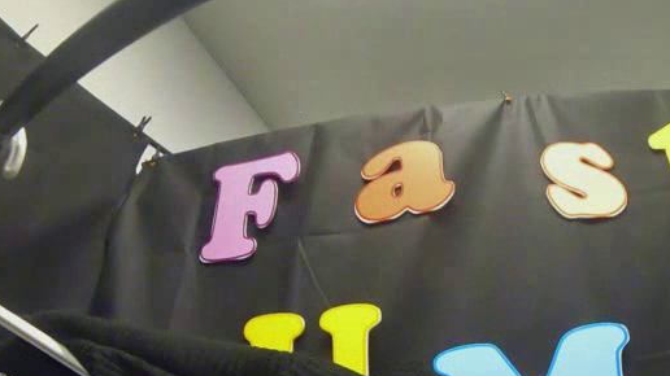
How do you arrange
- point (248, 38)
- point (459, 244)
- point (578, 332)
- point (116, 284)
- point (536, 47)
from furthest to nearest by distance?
1. point (248, 38)
2. point (536, 47)
3. point (116, 284)
4. point (459, 244)
5. point (578, 332)

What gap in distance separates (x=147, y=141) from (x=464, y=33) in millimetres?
1819

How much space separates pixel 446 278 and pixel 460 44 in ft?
6.662

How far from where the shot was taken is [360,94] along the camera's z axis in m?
2.779

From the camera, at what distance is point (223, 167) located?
1.192 metres

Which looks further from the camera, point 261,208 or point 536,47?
point 536,47

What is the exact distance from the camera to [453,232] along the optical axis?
0.788m

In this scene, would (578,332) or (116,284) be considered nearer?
(578,332)

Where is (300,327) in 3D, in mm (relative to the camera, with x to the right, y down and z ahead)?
(-77, 300, 766)

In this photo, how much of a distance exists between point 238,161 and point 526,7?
6.079ft

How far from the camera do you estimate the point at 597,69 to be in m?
2.115

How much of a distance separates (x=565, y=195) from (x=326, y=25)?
6.891ft

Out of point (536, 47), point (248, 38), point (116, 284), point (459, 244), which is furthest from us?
point (248, 38)

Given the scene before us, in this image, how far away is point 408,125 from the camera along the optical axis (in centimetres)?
107.6

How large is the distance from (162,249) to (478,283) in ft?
2.611

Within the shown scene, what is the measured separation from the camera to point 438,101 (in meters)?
2.658

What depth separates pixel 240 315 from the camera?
2.725 feet

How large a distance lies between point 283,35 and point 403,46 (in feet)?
2.540

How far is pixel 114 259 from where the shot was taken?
1014mm

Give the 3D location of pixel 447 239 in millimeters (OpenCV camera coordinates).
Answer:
(218, 113, 783)

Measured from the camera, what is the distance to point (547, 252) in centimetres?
67.9

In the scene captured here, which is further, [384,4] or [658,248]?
[384,4]

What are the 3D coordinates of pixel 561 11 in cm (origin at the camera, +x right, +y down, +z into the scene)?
(117.0, -120.5, 191.3)
